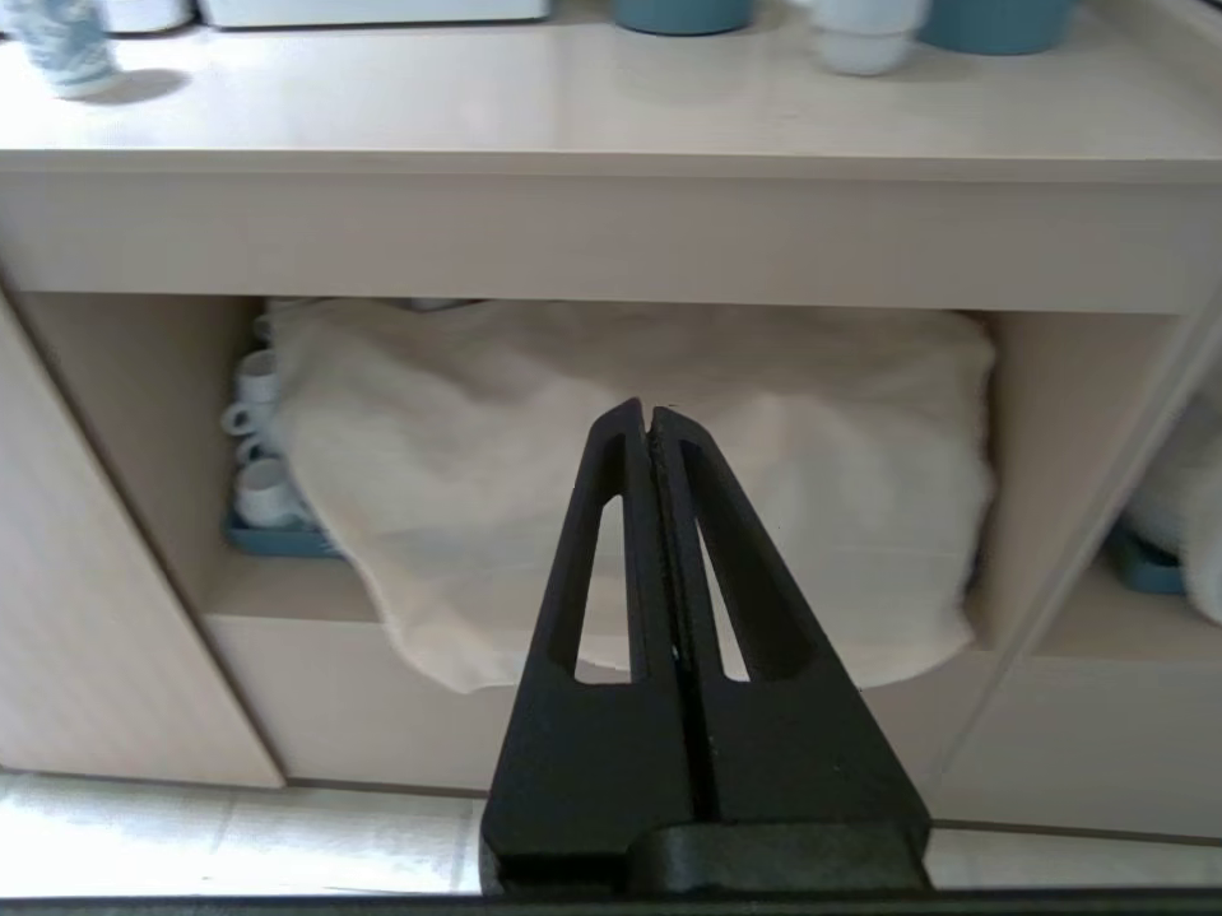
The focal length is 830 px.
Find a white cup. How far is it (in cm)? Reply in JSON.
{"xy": [265, 493], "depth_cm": 85.9}
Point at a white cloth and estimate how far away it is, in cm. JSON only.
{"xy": [441, 404], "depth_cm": 80.3}
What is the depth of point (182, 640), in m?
0.844
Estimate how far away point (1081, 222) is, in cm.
48.4
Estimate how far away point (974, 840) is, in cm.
104.1
